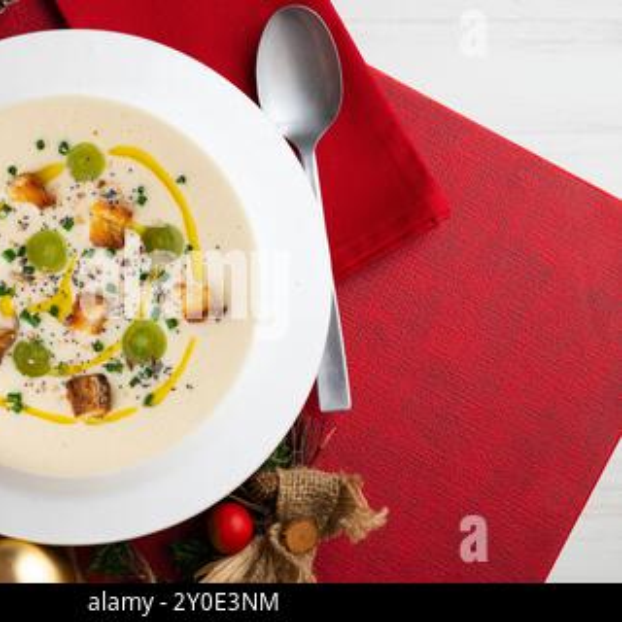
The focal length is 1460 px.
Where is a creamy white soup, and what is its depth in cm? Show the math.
Pixel: (65, 284)
Endpoints: (61, 98), (69, 475)
Size in the image = √((69 - 61)² + (475 - 98)²) = 377 px
Physical size ≈ 18.2 cm
Depth = focal length × physical size / size in the image = 1460 × 18.2 / 377 = 70.5 cm
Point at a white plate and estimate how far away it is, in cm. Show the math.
Pixel: (230, 416)
Endpoints: (39, 541), (117, 35)
Size in the image = √((117 - 39)² + (541 - 35)²) = 512 px
Physical size ≈ 24.8 cm
Depth = focal length × physical size / size in the image = 1460 × 24.8 / 512 = 70.7 cm
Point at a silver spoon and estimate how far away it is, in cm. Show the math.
Pixel: (304, 127)
Endpoints: (292, 6), (335, 411)
Size in the image = √((335 - 292)² + (411 - 6)²) = 407 px
Physical size ≈ 20.9 cm
Depth = focal length × physical size / size in the image = 1460 × 20.9 / 407 = 75.0 cm
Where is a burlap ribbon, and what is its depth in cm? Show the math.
Pixel: (290, 510)
Endpoints: (203, 582), (360, 481)
Size in the image = √((360 - 203)² + (582 - 481)²) = 187 px
Physical size ≈ 9.2 cm
Depth = focal length × physical size / size in the image = 1460 × 9.2 / 187 = 71.8 cm
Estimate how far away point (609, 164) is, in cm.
79.3
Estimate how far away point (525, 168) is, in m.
0.78
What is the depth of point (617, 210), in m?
0.78
